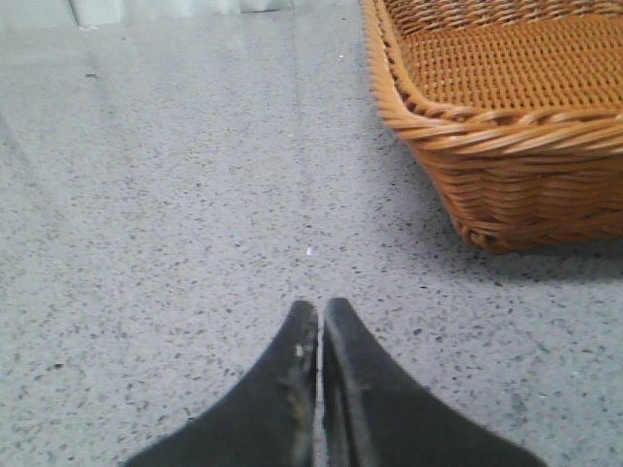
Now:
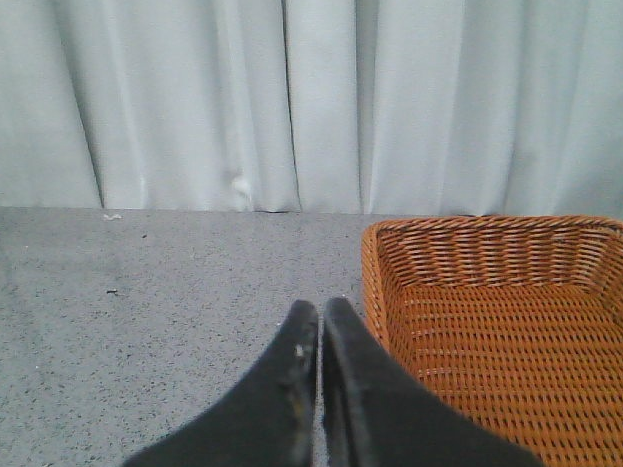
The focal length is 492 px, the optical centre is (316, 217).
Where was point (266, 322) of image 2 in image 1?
[257, 81]
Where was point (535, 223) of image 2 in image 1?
out of view
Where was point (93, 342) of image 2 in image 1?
[73, 108]
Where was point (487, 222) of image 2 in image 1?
out of view
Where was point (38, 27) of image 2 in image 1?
out of view
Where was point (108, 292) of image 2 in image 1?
[87, 77]
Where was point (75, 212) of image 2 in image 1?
[49, 30]
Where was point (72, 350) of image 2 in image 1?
[52, 116]
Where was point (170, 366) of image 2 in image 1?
[156, 117]
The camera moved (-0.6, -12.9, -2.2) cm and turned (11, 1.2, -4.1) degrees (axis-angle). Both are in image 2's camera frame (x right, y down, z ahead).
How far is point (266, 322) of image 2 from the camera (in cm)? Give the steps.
Same point in image 1: (257, 81)
Lens distortion: small
With the camera's turn undone = (257, 81) rotated by (-11, -1.2, 4.1) degrees = (255, 174)
Parallax in y = 174 - 322 = -148 px
Pixels from centre = 174 - 217 = -43 px
Depth = (focal length × move down - pixels from centre × move ahead) / parallax = (492 × (-12.9) - (-43) × (-2.2)) / (-148) = (-6346.8 - 94.6) / (-148) = -6441.4 / (-148) = 43.5 cm
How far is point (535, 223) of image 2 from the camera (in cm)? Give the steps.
Same point in image 1: out of view, so can't triangulate
Depth by eye ≈ 45.1 cm
